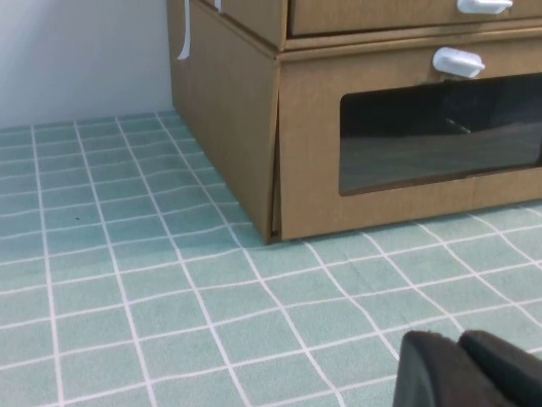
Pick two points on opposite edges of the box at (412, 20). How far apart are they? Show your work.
Real span ≈ 19.2 cm
Edges: (235, 20), (511, 20)
Span in pixels = 511 − 235 = 276 px
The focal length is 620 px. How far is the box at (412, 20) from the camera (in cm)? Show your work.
Depth = focal length × real span ÷ span in pixels = 620 × 19.2 ÷ 276 = 43.1 cm
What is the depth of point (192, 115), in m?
0.659
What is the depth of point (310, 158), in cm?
44.4
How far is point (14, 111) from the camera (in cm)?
71.1
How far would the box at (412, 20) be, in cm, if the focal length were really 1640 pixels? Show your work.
Depth = focal length × real span ÷ span in pixels = 1640 × 19.2 ÷ 276 = 114.1 cm
